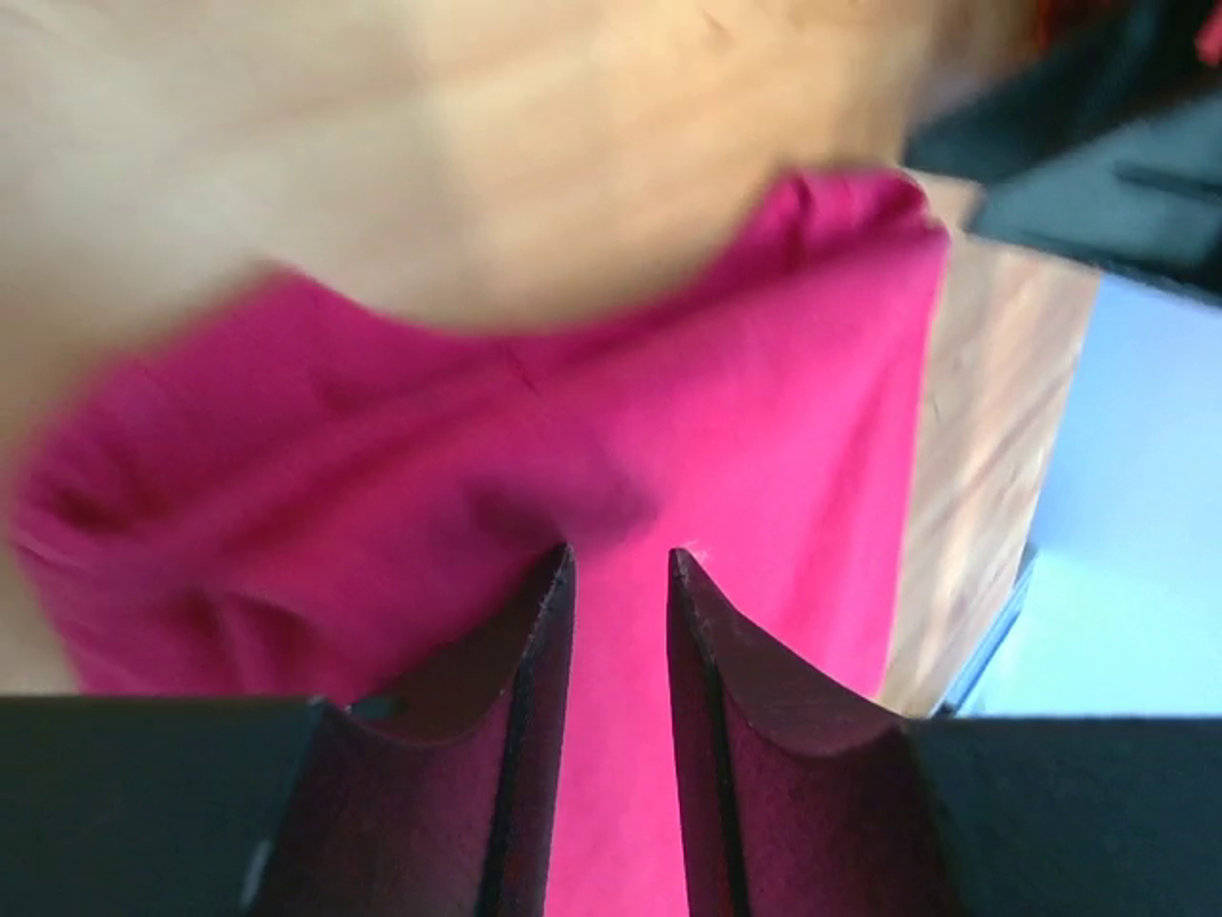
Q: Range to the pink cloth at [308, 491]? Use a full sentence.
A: The estimated depth of the pink cloth at [308, 491] from the camera is 4.4 inches.
